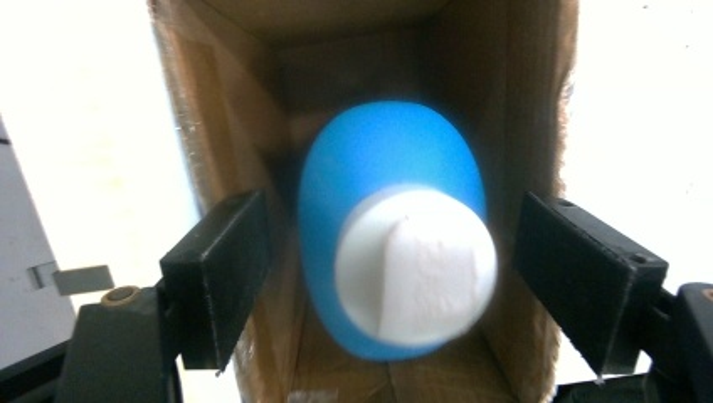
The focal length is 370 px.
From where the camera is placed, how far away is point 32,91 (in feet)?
0.805

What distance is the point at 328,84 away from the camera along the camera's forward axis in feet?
0.797

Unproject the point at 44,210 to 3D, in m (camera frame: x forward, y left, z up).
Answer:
(0.266, 0.229, -0.007)

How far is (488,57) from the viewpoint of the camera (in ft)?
0.431

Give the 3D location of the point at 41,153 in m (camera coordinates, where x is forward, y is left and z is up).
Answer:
(0.256, 0.222, 0.034)

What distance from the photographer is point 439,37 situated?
0.193 metres

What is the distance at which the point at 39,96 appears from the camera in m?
0.246

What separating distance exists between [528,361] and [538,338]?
2.5cm

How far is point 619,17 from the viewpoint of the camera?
24.1 cm

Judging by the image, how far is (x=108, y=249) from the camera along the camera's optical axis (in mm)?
275

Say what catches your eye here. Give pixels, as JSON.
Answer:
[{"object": "blue bottle", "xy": [392, 225]}]

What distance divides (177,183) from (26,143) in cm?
10.7

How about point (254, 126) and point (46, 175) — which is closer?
point (254, 126)

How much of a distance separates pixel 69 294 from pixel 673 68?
47.5cm

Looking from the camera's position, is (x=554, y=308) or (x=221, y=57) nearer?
(x=554, y=308)

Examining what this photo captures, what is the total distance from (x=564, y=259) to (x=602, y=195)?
238 mm

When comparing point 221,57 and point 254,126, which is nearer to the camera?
point 221,57

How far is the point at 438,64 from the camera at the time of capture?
20.1 centimetres
